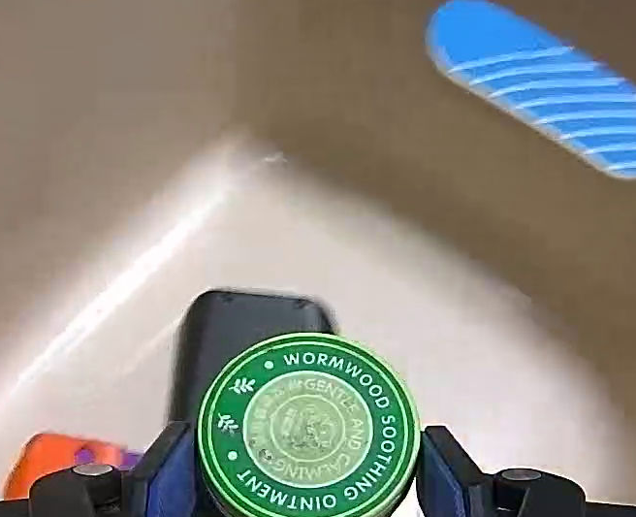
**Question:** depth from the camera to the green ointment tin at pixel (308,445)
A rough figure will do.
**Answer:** Around 13 cm.

